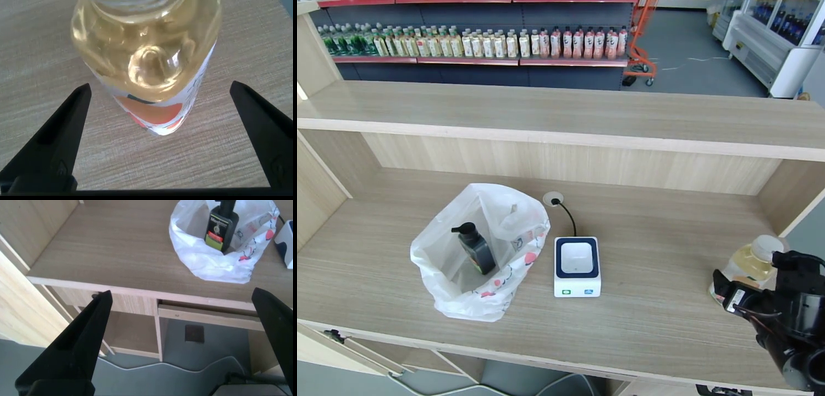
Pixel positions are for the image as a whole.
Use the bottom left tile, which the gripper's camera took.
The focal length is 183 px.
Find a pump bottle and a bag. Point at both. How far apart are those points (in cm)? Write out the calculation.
Pump bottle: at (220, 227), depth ≈ 43.1 cm
Bag: at (209, 256), depth ≈ 38.3 cm
Difference across the image ≈ 8.9 cm
Depth difference = 43.1 - 38.3 = 4.8 cm
Total distance = √(difference across the image² + depth difference²) = √(8.9² + 4.8²) = 10.1 cm
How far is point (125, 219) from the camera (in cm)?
56.9
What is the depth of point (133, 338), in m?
0.986
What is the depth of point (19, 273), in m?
0.443
